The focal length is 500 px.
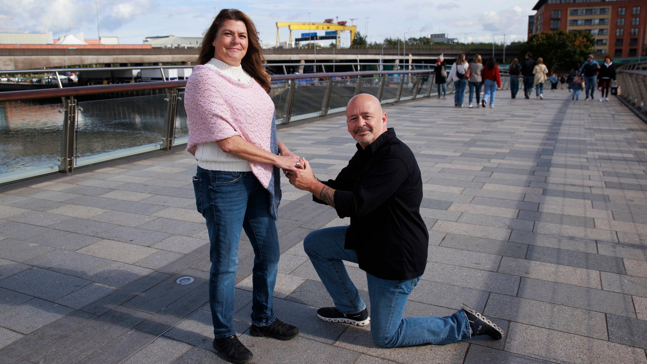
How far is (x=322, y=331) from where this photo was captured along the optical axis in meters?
2.71

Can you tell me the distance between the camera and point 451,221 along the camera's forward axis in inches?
177

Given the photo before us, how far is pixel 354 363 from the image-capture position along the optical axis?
2404 mm

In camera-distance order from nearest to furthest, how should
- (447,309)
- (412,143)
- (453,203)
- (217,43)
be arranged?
(217,43)
(447,309)
(453,203)
(412,143)

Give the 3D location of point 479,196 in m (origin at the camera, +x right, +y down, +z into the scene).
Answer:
(1.65, 0.15, 5.32)

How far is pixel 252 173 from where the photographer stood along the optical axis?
94.3 inches

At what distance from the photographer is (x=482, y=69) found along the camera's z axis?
1533cm

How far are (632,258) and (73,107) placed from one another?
20.8 ft

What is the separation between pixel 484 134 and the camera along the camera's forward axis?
966 centimetres

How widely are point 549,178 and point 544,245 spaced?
7.99 ft

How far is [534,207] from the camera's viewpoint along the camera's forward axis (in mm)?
4898

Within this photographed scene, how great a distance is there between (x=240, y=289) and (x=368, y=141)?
1.37 m

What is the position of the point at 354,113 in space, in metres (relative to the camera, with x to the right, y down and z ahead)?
(0.15, -0.33, 2.42)

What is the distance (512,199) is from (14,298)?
442cm

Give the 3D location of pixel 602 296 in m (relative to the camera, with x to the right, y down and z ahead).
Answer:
(1.70, 0.69, 3.05)

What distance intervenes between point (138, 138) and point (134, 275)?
476cm

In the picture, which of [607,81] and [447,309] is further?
[607,81]

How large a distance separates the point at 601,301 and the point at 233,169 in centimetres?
230

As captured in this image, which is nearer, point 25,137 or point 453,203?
point 453,203

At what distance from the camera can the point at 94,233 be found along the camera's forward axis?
4.24 meters

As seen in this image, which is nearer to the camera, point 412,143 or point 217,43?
point 217,43

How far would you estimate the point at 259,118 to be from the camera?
2.38 meters

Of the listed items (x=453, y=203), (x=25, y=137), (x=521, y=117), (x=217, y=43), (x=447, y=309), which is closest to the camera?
(x=217, y=43)
